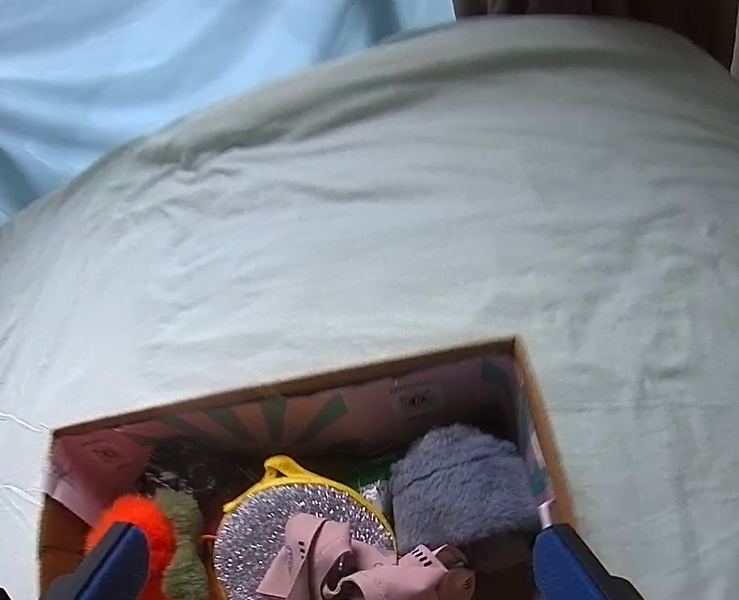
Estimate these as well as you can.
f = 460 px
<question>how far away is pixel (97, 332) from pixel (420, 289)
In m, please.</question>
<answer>0.335 m</answer>
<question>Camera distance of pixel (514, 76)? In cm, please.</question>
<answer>46.0 cm</answer>
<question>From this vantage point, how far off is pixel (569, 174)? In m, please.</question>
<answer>0.372 m</answer>
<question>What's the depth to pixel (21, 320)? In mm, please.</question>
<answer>498 mm</answer>
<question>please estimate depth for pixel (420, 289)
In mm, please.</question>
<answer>344 mm</answer>
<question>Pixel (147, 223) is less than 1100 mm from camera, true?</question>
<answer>Yes</answer>
